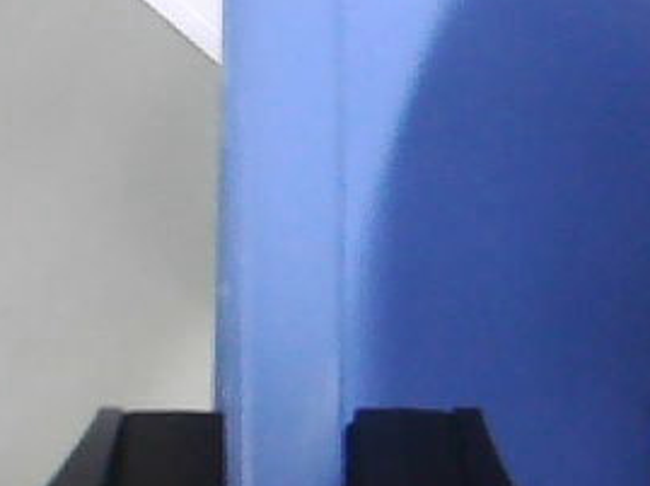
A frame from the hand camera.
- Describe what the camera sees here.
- A smooth blue object, lighter along one edge and darker on the right, fills much of the view. To its left is a plain grey surface, with a bit of white at the top. Two dark gripper fingers show at the bottom, on either side of the light blue edge.
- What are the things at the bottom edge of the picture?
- They look like the dark fingers of a gripper.
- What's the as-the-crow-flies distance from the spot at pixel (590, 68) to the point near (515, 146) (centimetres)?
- 2.3 centimetres.
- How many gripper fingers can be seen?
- Two gripper fingers can be seen.
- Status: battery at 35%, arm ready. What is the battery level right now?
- It is at 35%.
